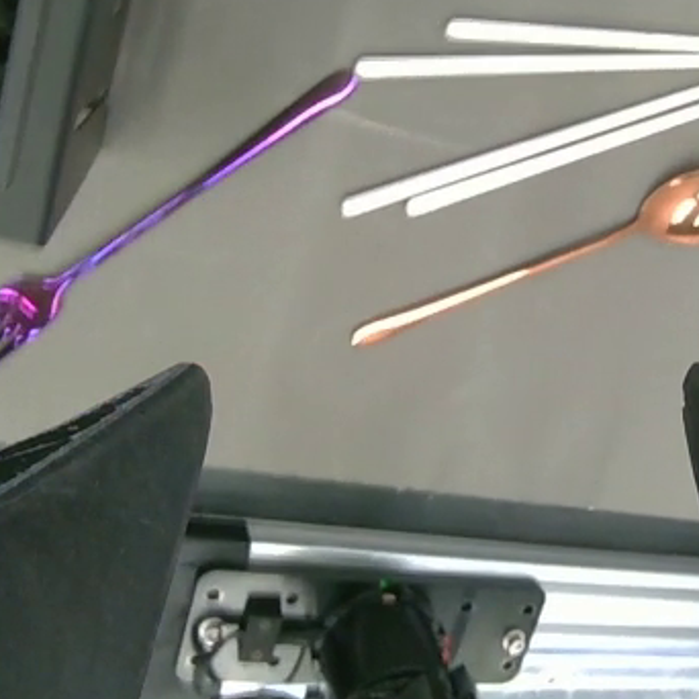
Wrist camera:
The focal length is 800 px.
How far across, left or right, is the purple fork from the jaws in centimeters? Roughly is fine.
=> Left by 18 cm.
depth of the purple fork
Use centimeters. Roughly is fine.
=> 33 cm.
